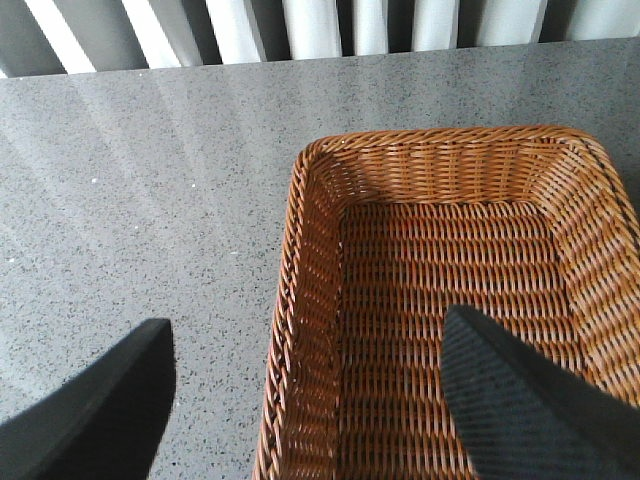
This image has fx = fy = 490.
[request] Is point (x=274, y=292) or point (x=520, y=115) the nearer one?
[reply] Point (x=274, y=292)
[request] Which object lies further away from the lens, point (x=181, y=313) or point (x=229, y=166)?
[reply] Point (x=229, y=166)
[request] Which is farther from the spot the photo was taken from, point (x=575, y=342) or point (x=278, y=258)?
[reply] Point (x=278, y=258)
[request] How far does the camera sit from point (x=44, y=230)? (Unit: m)
[reply] 0.477 m
[request] Distance from point (x=229, y=166) to point (x=274, y=292)? (Unit: m)
[reply] 0.161 m
[request] Straight-line distance, point (x=44, y=230) to point (x=278, y=258)? (Unit: m)
[reply] 0.236 m
[request] Estimate the distance that separates point (x=520, y=115) and point (x=575, y=342). (Unit: m)
[reply] 0.253 m
